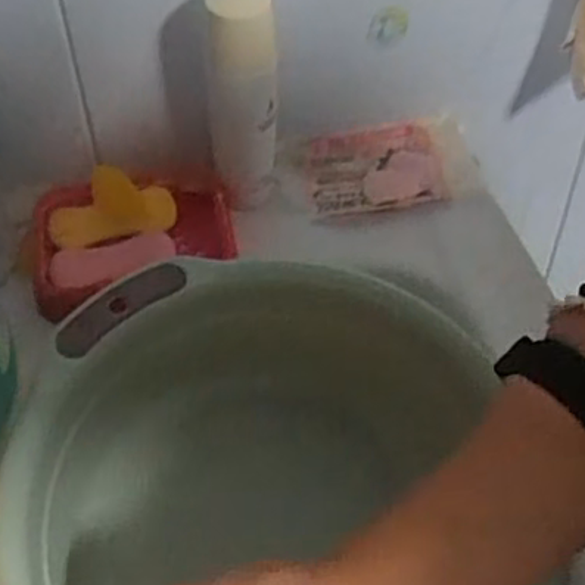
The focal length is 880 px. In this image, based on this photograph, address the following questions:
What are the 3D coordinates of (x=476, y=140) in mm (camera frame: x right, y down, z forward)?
(147, -120, 721)

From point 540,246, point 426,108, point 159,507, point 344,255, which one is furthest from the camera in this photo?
point 540,246

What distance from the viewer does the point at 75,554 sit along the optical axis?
527 millimetres

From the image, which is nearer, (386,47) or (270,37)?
(270,37)

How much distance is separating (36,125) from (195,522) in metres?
0.293

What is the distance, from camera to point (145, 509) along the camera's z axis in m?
0.549

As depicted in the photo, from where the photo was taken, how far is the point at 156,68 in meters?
0.616

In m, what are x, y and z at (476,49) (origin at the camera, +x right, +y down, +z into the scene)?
(0.136, -0.178, 0.669)

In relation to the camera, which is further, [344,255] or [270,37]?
[344,255]

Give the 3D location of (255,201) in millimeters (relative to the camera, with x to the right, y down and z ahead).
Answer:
(-27, -65, 645)

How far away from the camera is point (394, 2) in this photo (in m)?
0.620

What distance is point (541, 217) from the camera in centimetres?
78.8

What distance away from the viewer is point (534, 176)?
2.482ft

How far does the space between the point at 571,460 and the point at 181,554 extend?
28.2 centimetres

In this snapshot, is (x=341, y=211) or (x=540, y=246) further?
(x=540, y=246)

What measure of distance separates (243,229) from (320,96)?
0.374 ft

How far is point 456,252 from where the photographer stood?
622 mm

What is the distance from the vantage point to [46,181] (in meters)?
0.643

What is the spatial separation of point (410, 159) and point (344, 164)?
50mm

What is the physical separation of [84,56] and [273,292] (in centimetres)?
21.3

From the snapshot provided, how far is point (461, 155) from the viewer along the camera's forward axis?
669 mm

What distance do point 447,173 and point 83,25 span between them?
0.901ft

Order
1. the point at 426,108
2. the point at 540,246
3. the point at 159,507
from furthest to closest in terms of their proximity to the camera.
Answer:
1. the point at 540,246
2. the point at 426,108
3. the point at 159,507
